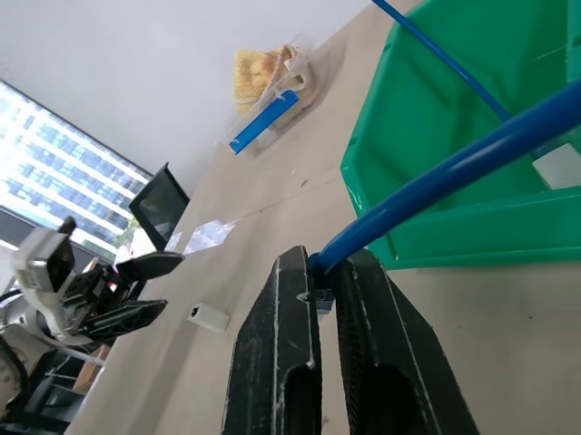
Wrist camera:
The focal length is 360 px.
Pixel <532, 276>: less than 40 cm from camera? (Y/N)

Y

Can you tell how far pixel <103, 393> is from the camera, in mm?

536

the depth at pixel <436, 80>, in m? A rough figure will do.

0.23

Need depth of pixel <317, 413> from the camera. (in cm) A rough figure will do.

6

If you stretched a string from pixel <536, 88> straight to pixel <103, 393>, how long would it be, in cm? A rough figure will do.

64

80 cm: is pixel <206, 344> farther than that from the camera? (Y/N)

N

